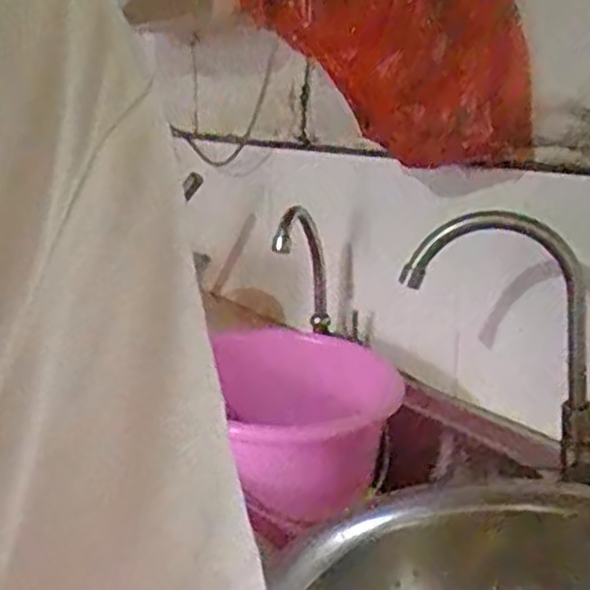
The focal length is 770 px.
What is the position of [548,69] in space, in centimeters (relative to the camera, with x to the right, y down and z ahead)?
(28.7, -25.5, 85.6)

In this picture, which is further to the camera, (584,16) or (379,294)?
(379,294)

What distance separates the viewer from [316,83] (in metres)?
1.143

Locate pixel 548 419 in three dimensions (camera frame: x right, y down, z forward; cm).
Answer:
(28.2, 13.7, 85.7)

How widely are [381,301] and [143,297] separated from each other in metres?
0.891

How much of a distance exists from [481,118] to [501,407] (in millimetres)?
349

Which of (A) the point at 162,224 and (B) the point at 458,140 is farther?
(B) the point at 458,140

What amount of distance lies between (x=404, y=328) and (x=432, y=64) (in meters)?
0.372

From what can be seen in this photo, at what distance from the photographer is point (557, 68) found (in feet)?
2.759

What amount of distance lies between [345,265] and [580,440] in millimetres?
450

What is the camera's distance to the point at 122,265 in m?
0.194

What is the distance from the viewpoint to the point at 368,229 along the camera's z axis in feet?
3.554

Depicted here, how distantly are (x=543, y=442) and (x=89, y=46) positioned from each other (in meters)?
0.752

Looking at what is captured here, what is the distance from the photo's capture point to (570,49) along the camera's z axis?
32.44 inches

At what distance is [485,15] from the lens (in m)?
0.738

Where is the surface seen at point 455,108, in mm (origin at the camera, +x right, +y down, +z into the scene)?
(172, -199, 809)

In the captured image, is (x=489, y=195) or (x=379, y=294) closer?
(x=489, y=195)

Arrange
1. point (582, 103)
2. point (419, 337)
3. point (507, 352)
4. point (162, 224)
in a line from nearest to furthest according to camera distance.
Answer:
point (162, 224) < point (582, 103) < point (507, 352) < point (419, 337)

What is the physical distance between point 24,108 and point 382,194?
92.2cm

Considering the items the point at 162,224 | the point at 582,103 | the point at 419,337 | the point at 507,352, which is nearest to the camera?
the point at 162,224

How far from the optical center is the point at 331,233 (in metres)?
1.126

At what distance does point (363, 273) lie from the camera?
42.87 inches

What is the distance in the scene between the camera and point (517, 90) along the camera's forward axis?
30.01 inches
